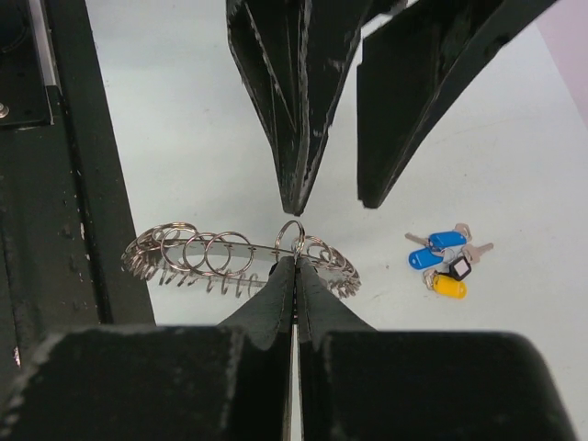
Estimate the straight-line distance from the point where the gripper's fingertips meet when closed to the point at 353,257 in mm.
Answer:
254

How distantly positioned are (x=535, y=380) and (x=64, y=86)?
17.25 inches

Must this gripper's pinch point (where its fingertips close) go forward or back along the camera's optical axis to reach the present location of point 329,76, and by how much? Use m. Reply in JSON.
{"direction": "back", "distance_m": 0.043}

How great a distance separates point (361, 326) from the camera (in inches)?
3.03

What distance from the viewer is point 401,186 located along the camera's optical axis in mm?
440

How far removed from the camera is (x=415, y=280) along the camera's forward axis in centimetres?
41.2

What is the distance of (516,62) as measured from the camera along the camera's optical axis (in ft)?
1.891

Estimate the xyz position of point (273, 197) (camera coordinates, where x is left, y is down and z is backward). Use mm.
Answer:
(27, -28, -386)

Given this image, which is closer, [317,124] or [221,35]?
[317,124]

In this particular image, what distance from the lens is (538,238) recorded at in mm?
488

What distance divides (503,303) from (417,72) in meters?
0.409

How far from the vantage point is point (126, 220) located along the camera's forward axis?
0.338 meters

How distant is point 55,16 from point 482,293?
567 millimetres

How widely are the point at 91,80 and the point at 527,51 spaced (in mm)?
653

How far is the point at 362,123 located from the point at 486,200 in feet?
1.268

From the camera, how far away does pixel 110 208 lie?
337 mm

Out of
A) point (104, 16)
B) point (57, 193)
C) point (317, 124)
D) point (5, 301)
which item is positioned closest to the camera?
point (317, 124)

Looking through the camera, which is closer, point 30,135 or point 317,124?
point 317,124

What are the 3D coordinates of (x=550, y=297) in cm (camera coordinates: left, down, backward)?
(-33.2, 9.8, -46.7)

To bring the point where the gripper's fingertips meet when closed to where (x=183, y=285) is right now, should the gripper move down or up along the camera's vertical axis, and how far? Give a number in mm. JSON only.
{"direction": "down", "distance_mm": 42}

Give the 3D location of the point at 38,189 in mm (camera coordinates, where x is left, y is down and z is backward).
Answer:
(232, -30, -317)

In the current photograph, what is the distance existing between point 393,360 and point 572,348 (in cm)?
56.4

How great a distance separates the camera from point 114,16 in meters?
0.386

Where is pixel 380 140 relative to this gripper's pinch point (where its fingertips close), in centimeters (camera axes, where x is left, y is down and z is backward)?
(-3.6, -5.1, -0.1)

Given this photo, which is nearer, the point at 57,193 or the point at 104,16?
the point at 57,193

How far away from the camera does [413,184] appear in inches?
17.58

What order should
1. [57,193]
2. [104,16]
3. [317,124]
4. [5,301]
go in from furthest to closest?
[104,16] → [57,193] → [5,301] → [317,124]
